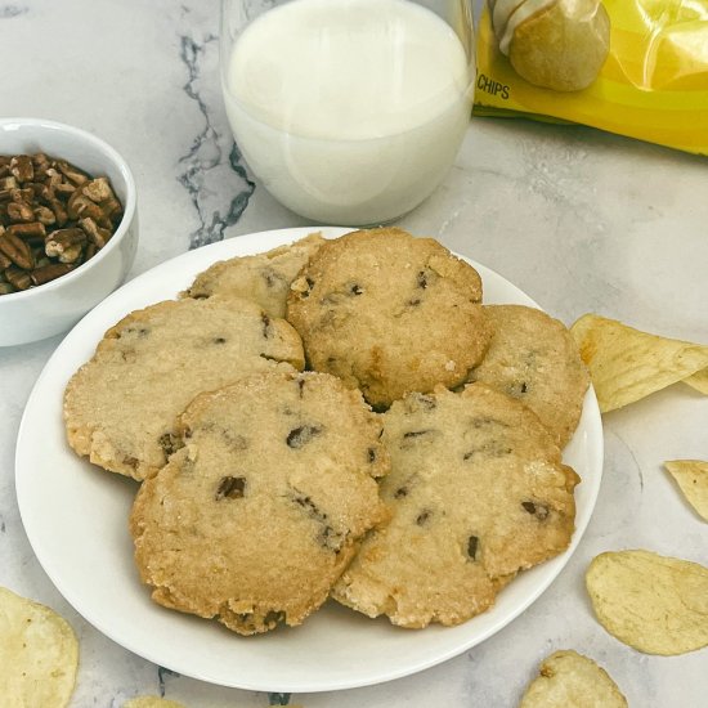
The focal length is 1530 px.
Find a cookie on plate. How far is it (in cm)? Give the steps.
Position in the image: (261, 501)
Endpoints: (174, 606), (352, 390)
Size in the image = √((352 - 174)² + (606 - 390)²) = 280 px
Physical size ≈ 9.0 cm
Distance = focal length · physical size / size in the image = 1530 · 9.0 / 280 = 49.2 cm
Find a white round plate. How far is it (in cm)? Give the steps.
Position in the image: (206, 646)
Endpoints: (16, 466), (510, 621)
Size in the image = √((510 - 16)² + (621 - 466)²) = 518 px
Physical size ≈ 16.5 cm
Distance = focal length · physical size / size in the image = 1530 · 16.5 / 518 = 48.7 cm
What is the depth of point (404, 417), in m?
0.52
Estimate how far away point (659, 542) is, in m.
0.54
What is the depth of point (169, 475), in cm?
49.7
